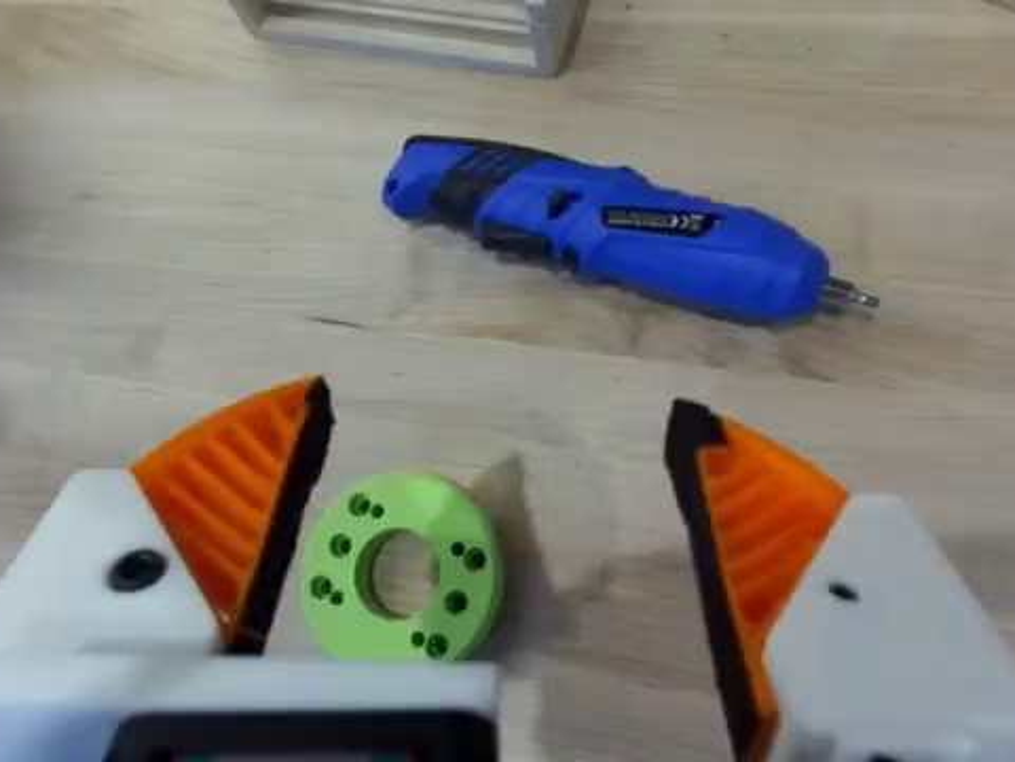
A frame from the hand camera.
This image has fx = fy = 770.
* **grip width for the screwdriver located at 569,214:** 0.045 m
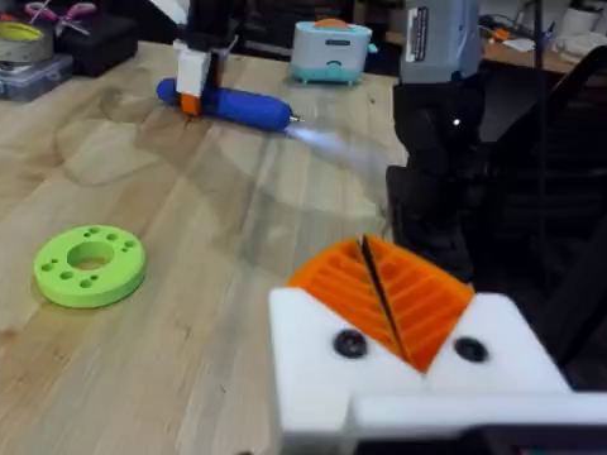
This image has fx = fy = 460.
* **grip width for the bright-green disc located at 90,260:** 0.086 m
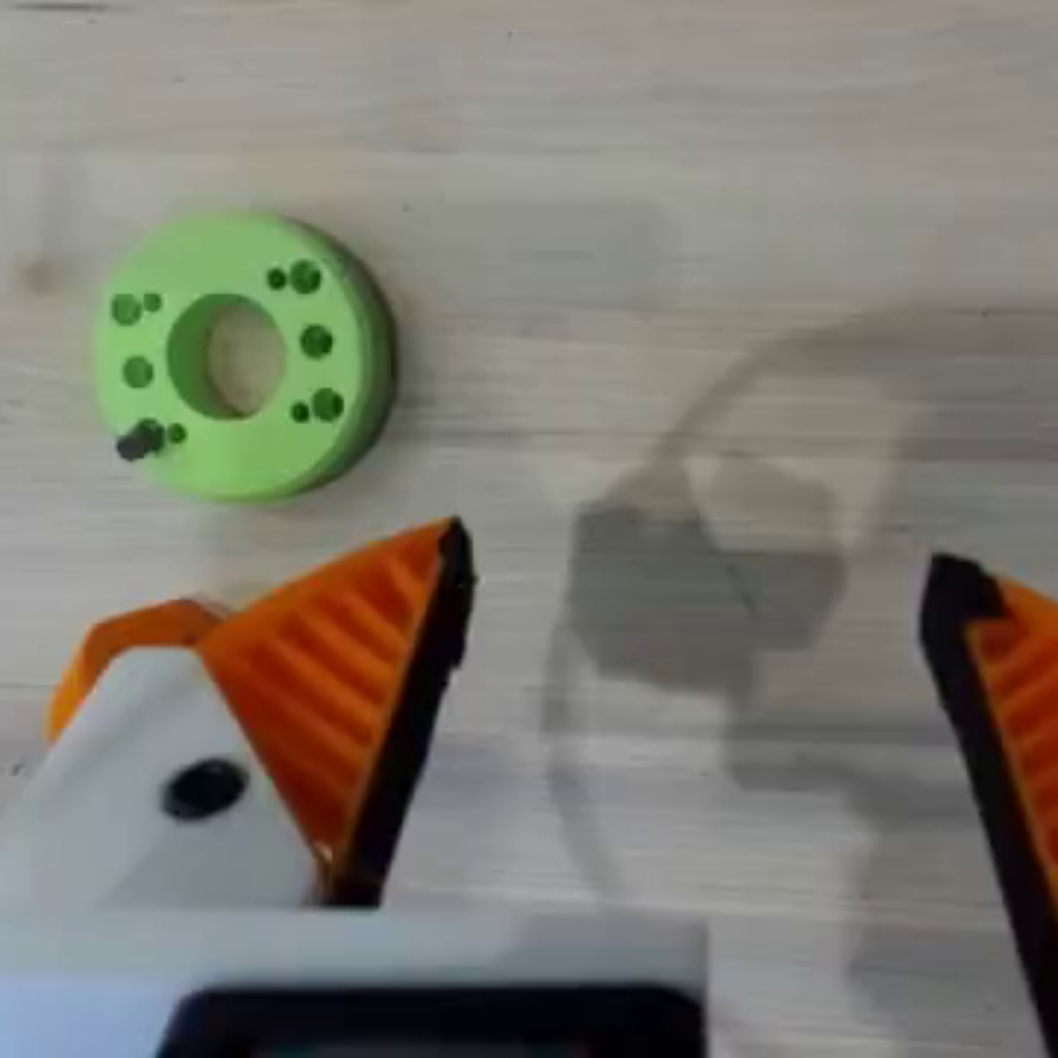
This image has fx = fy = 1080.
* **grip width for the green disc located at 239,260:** 0.090 m
